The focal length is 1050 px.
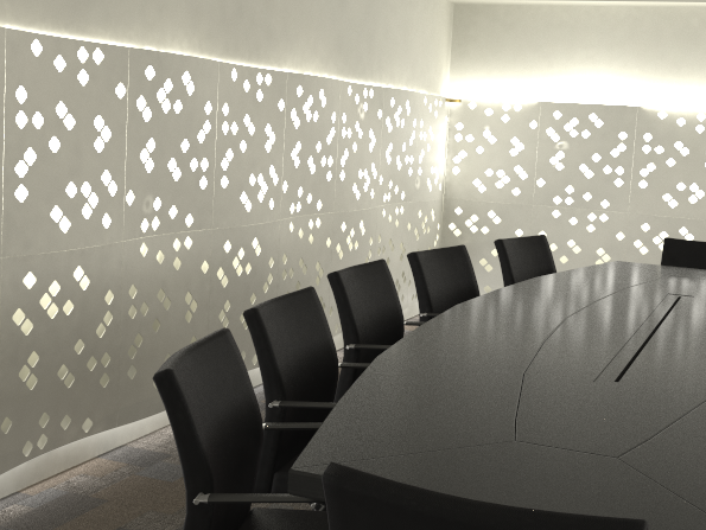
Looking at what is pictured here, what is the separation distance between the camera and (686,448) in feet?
6.16

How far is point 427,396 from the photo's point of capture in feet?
7.03

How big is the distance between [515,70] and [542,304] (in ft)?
12.0

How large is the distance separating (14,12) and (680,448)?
2.24m

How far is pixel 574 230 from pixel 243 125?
295 cm

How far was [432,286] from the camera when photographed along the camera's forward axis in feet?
12.5

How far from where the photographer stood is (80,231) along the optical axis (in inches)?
131

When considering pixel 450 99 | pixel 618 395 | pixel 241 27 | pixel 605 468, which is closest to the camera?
pixel 605 468

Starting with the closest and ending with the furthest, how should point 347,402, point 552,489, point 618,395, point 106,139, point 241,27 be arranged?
1. point 552,489
2. point 347,402
3. point 618,395
4. point 106,139
5. point 241,27

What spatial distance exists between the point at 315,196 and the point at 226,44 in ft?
3.45

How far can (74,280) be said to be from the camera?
3339mm

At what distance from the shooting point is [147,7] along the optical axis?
3.68 meters

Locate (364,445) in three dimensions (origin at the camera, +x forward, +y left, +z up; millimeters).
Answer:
(1796, -20, -307)

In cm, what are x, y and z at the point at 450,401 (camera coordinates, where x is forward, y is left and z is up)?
(212, -20, -27)

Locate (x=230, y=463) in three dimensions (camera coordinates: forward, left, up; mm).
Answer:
(2070, 239, -387)

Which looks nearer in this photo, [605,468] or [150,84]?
[605,468]

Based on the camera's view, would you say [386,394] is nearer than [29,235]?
Yes

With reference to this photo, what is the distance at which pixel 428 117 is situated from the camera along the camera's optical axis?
6.47 m

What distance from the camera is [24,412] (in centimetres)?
322

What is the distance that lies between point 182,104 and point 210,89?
0.22 metres

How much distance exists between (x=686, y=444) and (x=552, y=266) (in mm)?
2815

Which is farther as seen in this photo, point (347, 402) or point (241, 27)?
point (241, 27)

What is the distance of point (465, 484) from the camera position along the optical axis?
1.63 metres
